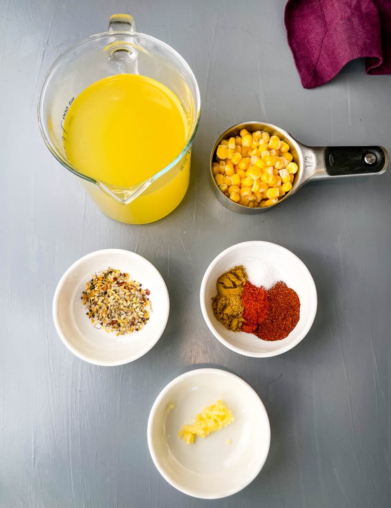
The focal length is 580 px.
<question>Teleop here, how wide is the minced garlic near (207, 422) so I can set the jaws, in millimetres? Just the number.</question>
<answer>18</answer>
<question>What's the camera depth reading for the minced garlic near (207, 422), in millimetres? Just the number.</question>
<answer>451</answer>
<question>The metal measuring cup near (308, 161) — real length, in millimetres? Just the number.</question>
<answer>139</answer>
<question>Before the grasp: does the glass measuring cup near (114, 63) fit within a 60mm grip aperture? Return a boolean.</question>
<answer>false</answer>
